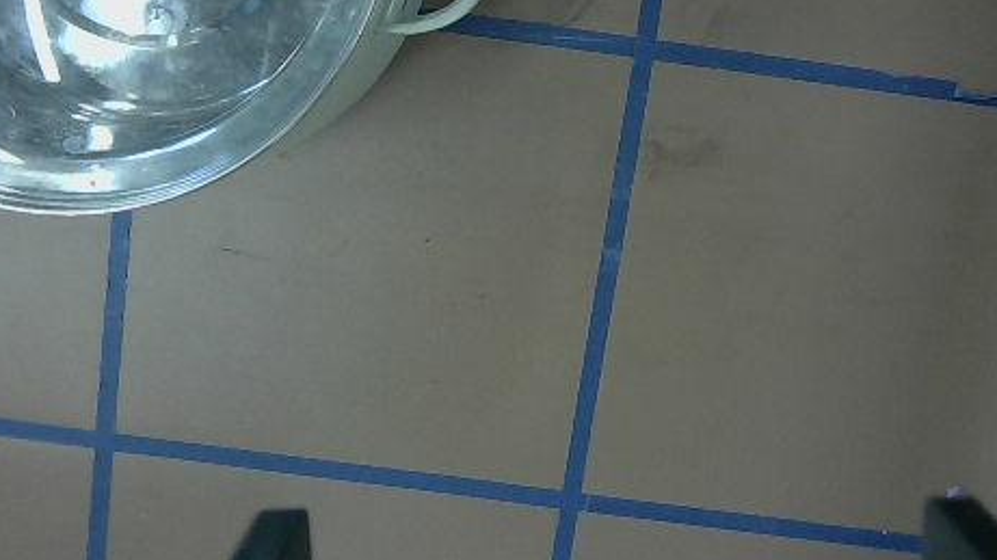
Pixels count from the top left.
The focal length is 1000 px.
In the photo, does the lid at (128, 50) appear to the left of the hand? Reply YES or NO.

YES.

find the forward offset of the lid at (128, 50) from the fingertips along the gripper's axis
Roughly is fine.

24 cm.

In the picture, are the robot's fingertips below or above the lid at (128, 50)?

Below.

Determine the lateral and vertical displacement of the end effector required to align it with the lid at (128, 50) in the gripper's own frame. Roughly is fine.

Left 17 cm and up 8 cm.

